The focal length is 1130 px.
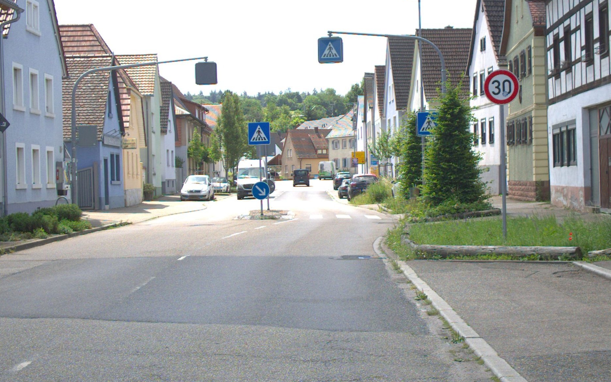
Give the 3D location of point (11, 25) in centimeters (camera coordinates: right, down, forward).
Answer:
(-873, -488, 3339)

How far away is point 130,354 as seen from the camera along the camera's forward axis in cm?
945

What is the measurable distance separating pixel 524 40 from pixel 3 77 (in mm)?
23713

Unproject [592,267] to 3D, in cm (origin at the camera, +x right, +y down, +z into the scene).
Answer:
(407, 107, 1600)

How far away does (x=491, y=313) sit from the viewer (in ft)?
39.3

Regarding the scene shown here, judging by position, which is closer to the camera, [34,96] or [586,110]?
[586,110]

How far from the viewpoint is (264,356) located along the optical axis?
30.9 ft

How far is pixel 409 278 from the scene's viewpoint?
1650 cm

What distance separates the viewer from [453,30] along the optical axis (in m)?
76.2

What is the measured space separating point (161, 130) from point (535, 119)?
1359 inches

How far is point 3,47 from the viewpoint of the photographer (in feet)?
108

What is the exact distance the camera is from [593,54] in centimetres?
3213

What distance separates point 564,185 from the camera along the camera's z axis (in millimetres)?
37601

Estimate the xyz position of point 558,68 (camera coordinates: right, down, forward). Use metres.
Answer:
(9.38, -4.51, 41.72)

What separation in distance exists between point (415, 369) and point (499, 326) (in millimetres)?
2292

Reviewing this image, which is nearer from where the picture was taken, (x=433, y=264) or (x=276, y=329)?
(x=276, y=329)

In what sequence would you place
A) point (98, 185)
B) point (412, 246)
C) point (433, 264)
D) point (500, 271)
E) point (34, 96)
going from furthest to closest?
point (98, 185), point (34, 96), point (412, 246), point (433, 264), point (500, 271)

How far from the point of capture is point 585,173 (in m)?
33.9

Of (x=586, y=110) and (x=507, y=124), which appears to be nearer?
(x=586, y=110)

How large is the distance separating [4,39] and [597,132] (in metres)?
17.5

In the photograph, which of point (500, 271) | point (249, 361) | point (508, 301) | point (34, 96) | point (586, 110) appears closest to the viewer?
point (249, 361)

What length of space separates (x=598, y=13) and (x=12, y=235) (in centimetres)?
1706

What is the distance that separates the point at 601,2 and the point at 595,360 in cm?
2379
